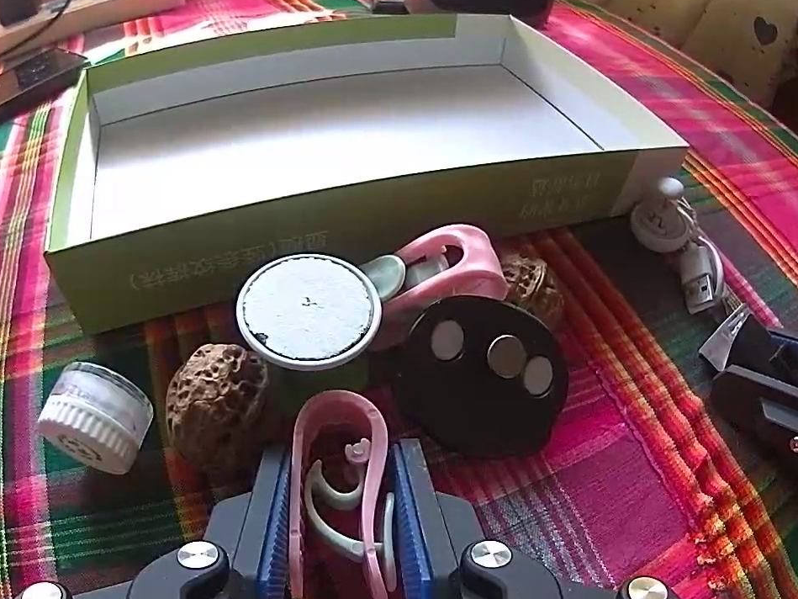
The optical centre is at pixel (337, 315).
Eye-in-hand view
Q: camera frame is x right, y up, z backward. where is the white round disc, in inches?
A: (-0.3, 0.1, -4.8)
Q: How many inches is the pink clip from the camera along each axis? The axes are x right, y up, z backward; give signed x, y, z.
A: (0.0, -0.9, -4.8)
Q: camera frame is x right, y up, z backward. where is the small white jar, in inches?
A: (-2.2, -0.9, -4.3)
